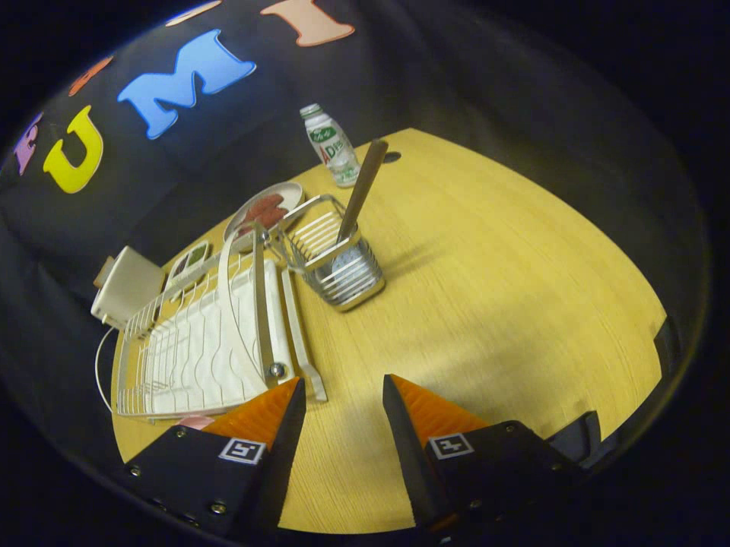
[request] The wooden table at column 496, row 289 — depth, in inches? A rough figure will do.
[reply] about 9 inches
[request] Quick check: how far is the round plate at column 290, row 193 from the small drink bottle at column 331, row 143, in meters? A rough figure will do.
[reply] about 0.19 meters
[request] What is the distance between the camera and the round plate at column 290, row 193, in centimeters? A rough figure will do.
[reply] about 51 centimeters
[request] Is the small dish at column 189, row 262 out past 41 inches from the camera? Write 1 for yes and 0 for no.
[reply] 0
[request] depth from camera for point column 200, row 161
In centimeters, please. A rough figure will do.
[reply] about 49 centimeters
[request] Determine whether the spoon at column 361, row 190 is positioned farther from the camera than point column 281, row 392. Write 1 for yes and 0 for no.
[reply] 1
